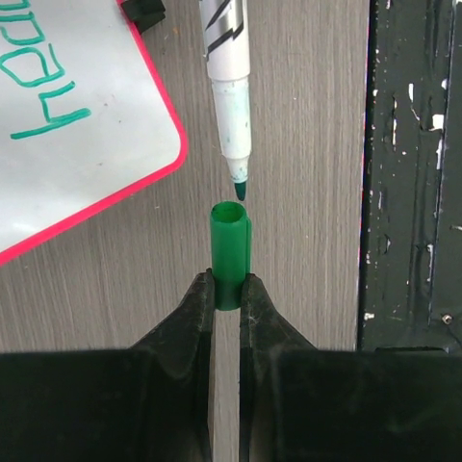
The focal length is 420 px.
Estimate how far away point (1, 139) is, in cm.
22.1
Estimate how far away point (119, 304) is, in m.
0.374
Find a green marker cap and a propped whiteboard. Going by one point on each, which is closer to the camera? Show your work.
Green marker cap: pixel (231, 226), depth ≈ 12.0 cm
Propped whiteboard: pixel (2, 124), depth ≈ 22.3 cm
Compare the depths: 12.0 < 22.3
Closer to the camera: green marker cap
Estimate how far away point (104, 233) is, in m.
0.357
